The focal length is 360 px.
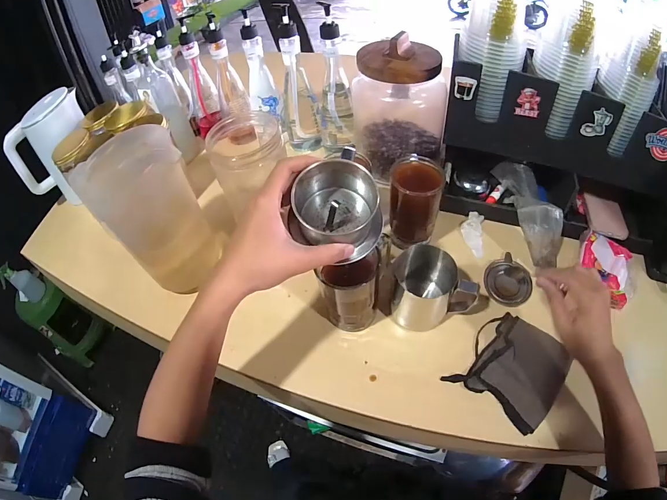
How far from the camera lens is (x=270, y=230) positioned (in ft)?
0.937

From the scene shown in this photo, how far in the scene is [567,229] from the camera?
45.7 centimetres

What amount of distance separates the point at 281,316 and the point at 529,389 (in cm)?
33.3

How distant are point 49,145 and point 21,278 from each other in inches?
38.73

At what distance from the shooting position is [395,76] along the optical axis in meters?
0.424

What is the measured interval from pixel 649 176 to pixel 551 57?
30.7 cm

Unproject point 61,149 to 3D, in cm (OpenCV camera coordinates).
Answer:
(-49.9, -17.8, 49.0)

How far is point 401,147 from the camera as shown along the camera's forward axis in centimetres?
54.5

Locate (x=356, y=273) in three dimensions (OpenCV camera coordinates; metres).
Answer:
(0.025, 0.026, 0.392)

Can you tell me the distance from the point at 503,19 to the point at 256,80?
1.408 ft

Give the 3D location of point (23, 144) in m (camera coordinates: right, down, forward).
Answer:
(-0.651, -0.212, 0.507)

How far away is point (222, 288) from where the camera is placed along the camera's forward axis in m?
0.285

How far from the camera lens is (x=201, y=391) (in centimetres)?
30.5

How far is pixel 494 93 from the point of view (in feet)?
1.340

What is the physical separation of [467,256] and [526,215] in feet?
0.349

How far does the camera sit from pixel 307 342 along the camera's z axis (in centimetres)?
44.3

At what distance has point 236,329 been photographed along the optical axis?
0.464 m
